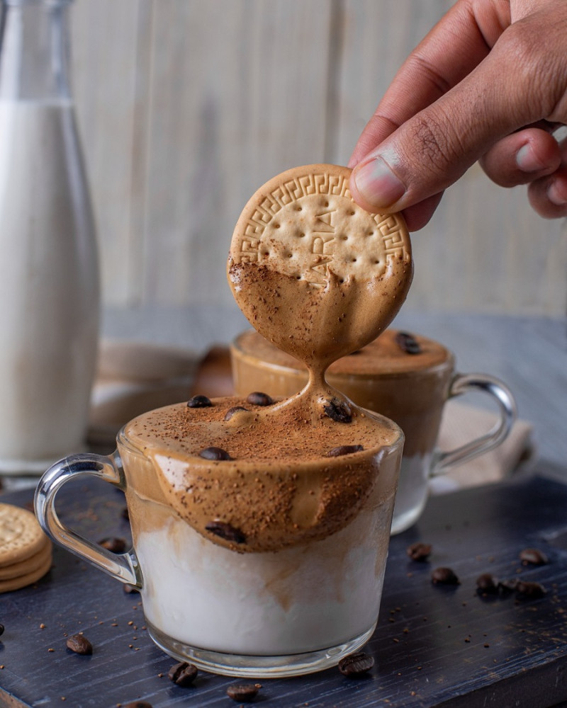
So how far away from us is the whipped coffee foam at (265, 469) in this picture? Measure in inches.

17

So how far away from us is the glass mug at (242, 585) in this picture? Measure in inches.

18

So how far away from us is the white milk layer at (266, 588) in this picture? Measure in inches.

18

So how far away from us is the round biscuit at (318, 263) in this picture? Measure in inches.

19

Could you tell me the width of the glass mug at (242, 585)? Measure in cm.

9

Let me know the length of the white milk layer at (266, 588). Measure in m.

0.08

